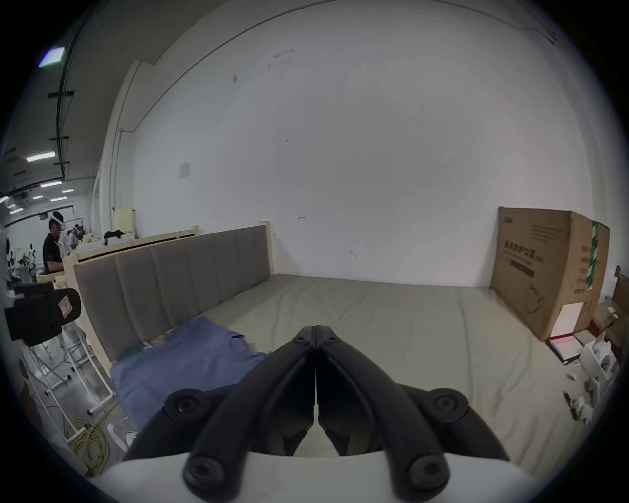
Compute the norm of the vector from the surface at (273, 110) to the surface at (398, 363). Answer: ~1609 millimeters
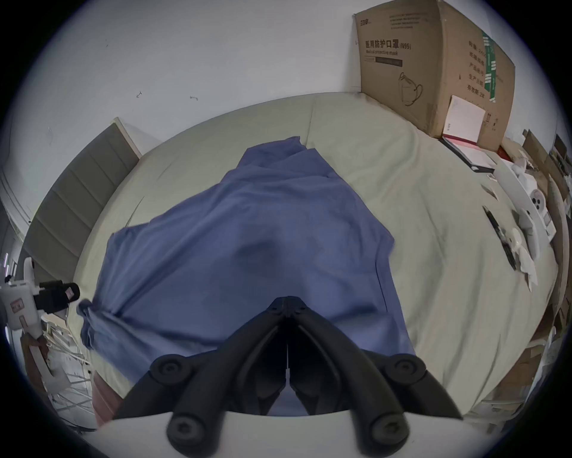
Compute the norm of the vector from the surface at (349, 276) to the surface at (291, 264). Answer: ~69 millimeters
